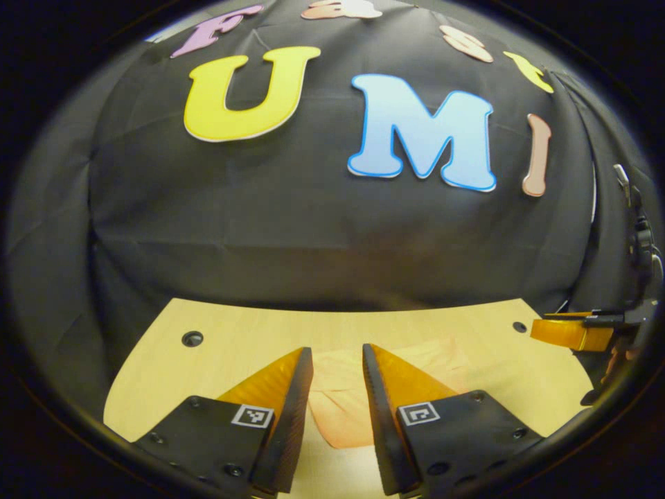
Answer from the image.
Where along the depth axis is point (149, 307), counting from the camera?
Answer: Depth: 57.3cm.
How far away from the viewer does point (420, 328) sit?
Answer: Its depth is about 50.3cm.
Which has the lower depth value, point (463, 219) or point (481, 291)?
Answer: The nearer one is point (463, 219).
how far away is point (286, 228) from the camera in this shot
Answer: Somewhere near 49.3cm.
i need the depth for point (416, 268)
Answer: It's about 53.2cm away.
